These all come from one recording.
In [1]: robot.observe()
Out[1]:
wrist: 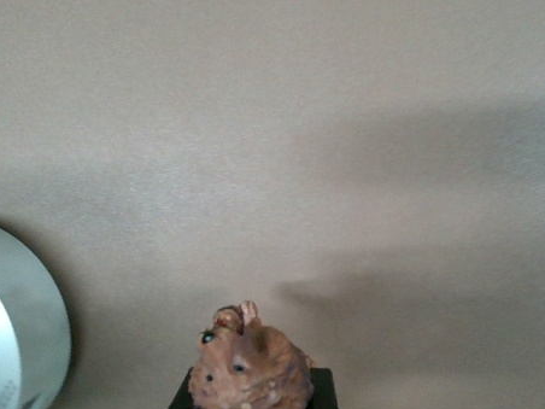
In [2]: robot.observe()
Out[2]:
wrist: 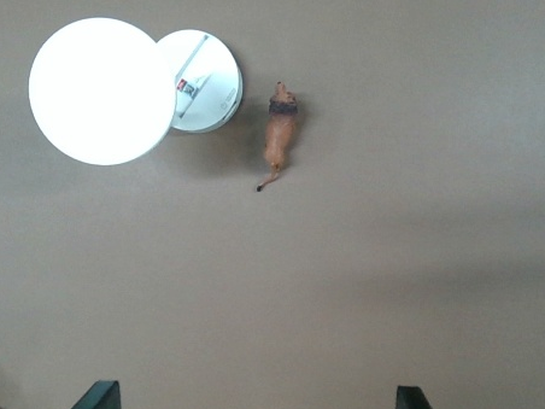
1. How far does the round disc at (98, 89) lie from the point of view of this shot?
The distance between the lens and the round disc at (98, 89) is 389 millimetres.
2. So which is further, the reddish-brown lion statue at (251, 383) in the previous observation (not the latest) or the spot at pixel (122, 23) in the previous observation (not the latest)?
In terms of distance to the camera, between the reddish-brown lion statue at (251, 383) in the previous observation (not the latest) and the spot at pixel (122, 23) in the previous observation (not the latest) the larger belongs to the spot at pixel (122, 23) in the previous observation (not the latest).
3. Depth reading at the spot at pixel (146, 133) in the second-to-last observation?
From where the picture was taken, the spot at pixel (146, 133) in the second-to-last observation is about 213 millimetres away.
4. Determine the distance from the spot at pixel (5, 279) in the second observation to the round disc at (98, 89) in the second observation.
The estimated distance from the round disc at (98, 89) in the second observation to the spot at pixel (5, 279) in the second observation is 385 millimetres.
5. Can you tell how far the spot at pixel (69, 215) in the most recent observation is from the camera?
As far as I can tell, the spot at pixel (69, 215) in the most recent observation is 625 millimetres from the camera.
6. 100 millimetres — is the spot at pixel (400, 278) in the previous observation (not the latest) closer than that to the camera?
No
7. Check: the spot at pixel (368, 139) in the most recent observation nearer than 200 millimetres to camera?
No
